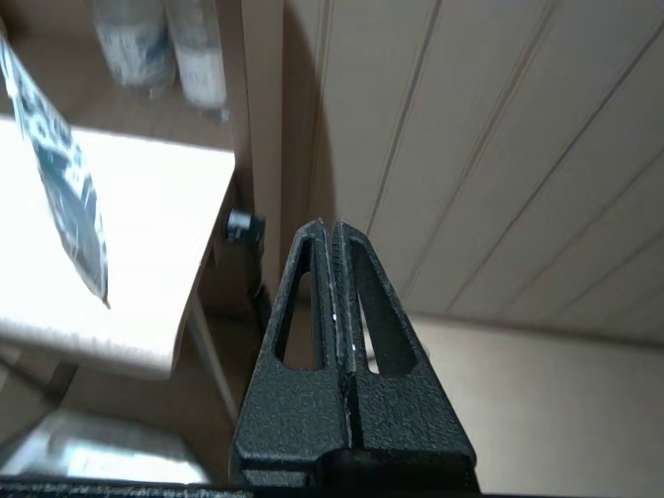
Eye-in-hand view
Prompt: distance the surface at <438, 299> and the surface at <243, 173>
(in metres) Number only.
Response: 0.810

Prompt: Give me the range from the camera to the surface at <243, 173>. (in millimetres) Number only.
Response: 427

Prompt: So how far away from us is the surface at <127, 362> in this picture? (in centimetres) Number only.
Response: 33.5

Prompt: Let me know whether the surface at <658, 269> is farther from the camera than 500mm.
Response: yep

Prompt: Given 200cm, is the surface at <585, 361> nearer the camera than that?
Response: yep

